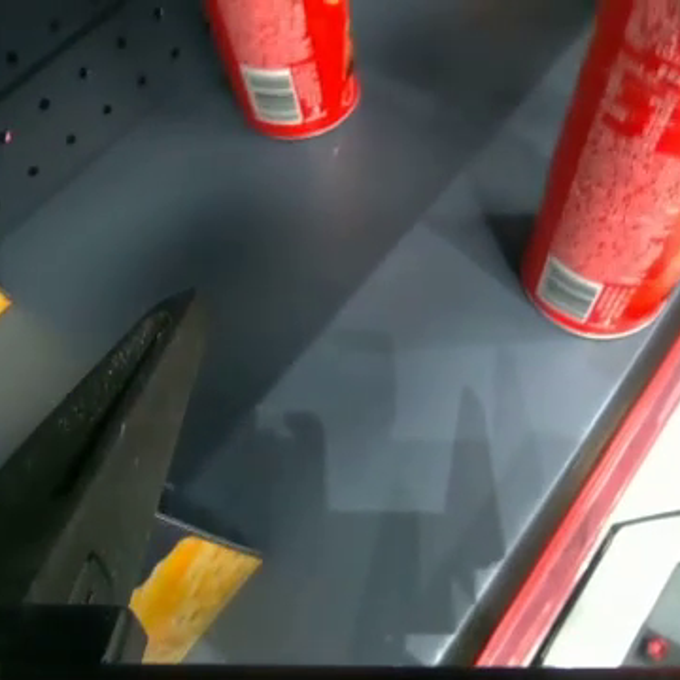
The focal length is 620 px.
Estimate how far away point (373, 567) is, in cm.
23.3
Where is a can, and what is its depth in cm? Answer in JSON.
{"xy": [282, 38], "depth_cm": 26.3}
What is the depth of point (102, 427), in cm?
8.7
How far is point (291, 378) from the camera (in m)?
0.263
